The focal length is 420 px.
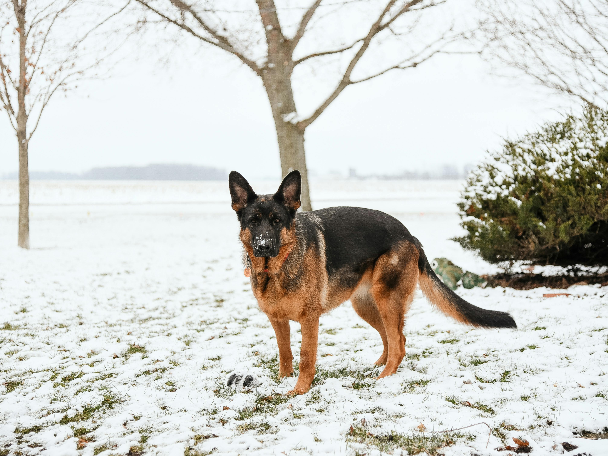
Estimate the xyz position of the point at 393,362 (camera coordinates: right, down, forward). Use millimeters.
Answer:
(915, 1373, 4295)

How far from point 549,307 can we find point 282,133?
7505 millimetres

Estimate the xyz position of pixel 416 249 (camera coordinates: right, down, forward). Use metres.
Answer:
(1.21, 0.24, 4.52)

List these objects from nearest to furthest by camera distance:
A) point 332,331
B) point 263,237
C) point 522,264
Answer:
point 263,237, point 332,331, point 522,264

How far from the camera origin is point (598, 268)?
24.6ft

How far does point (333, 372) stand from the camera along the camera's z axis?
4.41m

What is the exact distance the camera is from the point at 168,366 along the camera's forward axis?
4.69 metres

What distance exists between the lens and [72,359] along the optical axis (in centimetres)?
494

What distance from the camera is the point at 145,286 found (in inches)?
349

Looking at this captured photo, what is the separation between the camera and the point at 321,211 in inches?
187

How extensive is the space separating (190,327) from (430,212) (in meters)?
21.5

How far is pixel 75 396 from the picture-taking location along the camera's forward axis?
12.8ft

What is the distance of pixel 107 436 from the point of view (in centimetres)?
319

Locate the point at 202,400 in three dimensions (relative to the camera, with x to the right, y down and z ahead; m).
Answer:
(-0.91, 1.55, 3.76)

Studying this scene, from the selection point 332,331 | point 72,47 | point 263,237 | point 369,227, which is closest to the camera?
point 263,237

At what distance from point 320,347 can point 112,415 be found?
98.1 inches

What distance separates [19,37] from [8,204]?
2513 centimetres

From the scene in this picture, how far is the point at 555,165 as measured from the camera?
686 cm

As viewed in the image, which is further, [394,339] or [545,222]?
[545,222]

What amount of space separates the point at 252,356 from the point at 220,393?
1.05m

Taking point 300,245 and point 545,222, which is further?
point 545,222

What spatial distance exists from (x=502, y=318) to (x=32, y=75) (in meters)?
13.8
